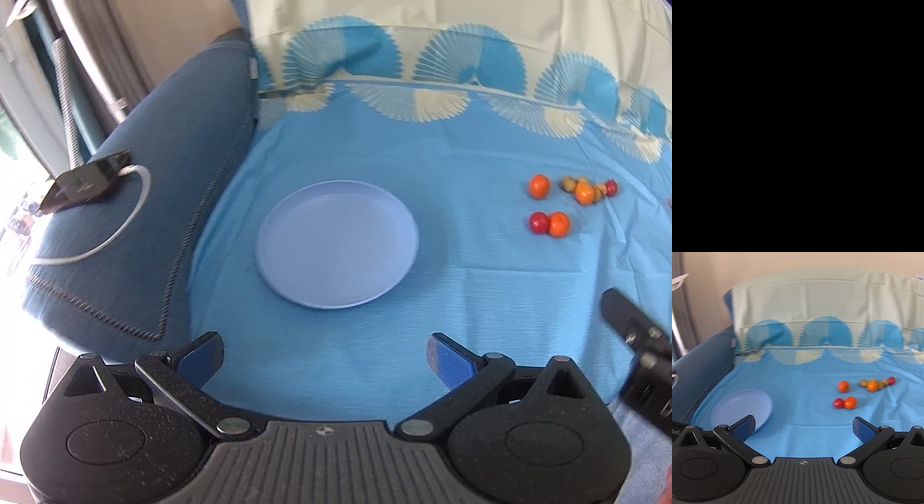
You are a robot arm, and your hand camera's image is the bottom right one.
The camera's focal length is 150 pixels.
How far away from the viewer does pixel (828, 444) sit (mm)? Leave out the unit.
312
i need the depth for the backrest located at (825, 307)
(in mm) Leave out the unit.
651
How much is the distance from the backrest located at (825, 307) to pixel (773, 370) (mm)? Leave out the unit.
383
